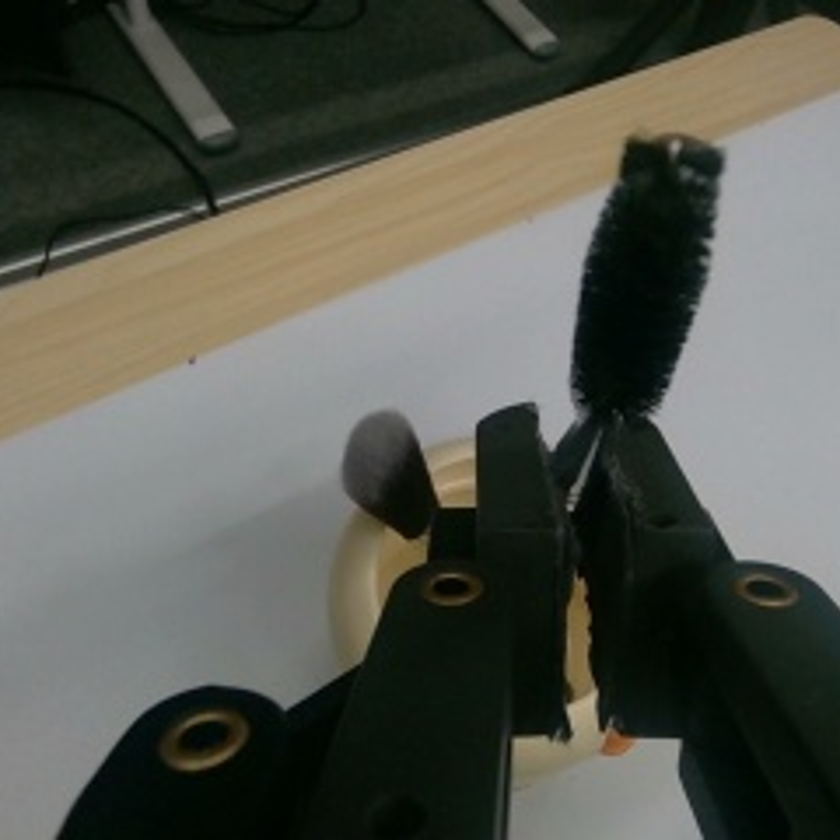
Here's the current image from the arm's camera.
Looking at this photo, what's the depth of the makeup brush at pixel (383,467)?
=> 0.201 meters
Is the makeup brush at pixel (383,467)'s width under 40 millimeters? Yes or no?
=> yes
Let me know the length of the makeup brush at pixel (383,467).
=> 0.036 meters
